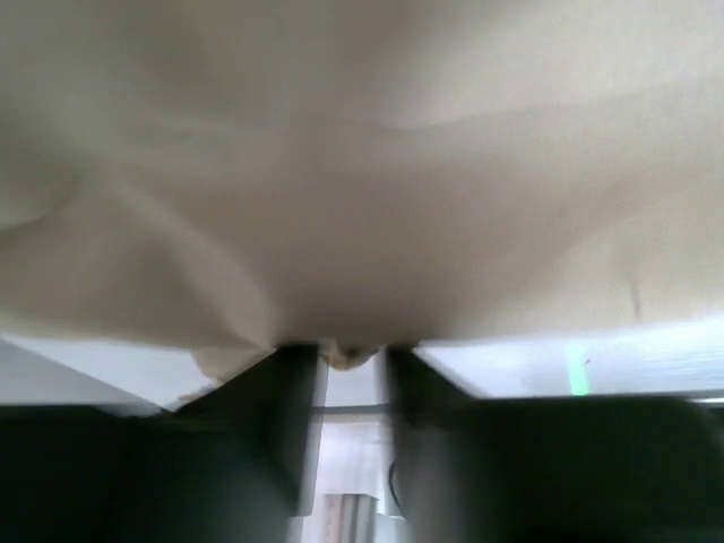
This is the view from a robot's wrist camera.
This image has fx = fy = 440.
**Question:** Range to the surface at (576,79)? (Unit: millimetres)
**Answer:** 76mm

**Question:** Find the depth of the surface at (585,282). (Unit: millimetres)
**Answer:** 125mm

**Question:** Which of the two, the surface at (462,350) or the surface at (382,445), is further from the camera?
**Answer:** The surface at (382,445)

